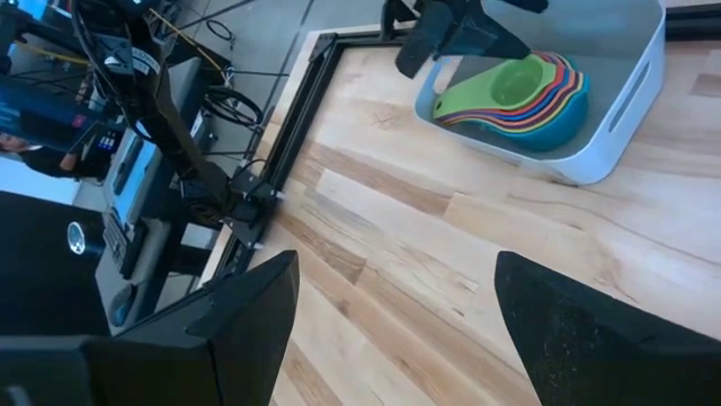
**Question:** Am I to the right of the basket at (625, 107), meaning I should slide left? (yes/no)
**Answer:** No.

**Question:** how much further forward from the gripper tips to the basket at (625, 107)
**Answer:** 19.3 cm ahead.

